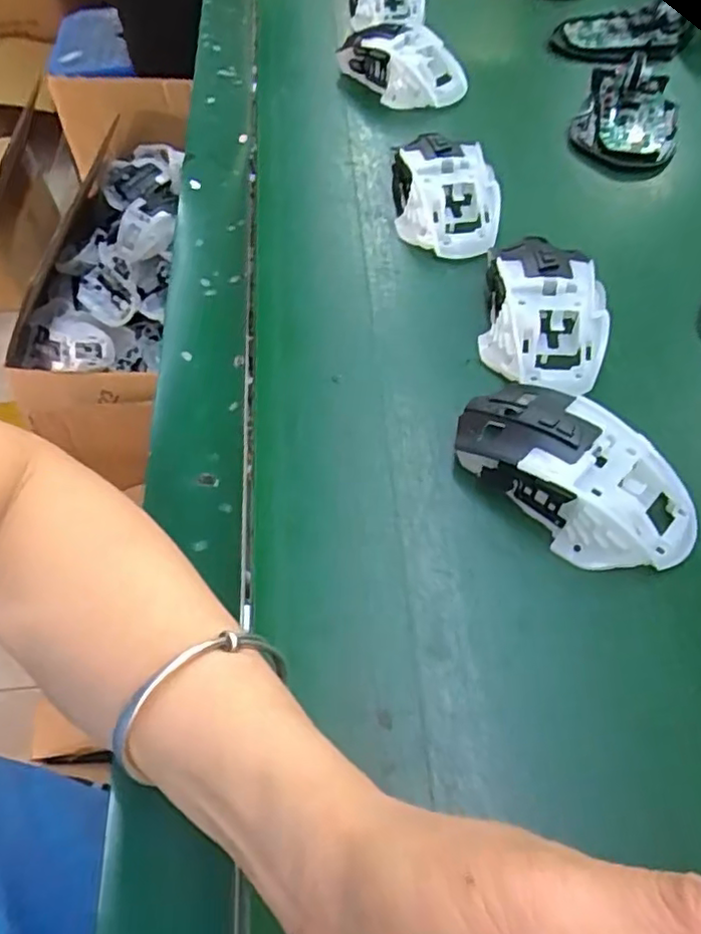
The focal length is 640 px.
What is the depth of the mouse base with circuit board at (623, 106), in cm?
46.3
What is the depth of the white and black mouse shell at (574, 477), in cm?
29.6
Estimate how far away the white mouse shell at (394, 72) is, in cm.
51.3
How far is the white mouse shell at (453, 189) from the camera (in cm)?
41.1
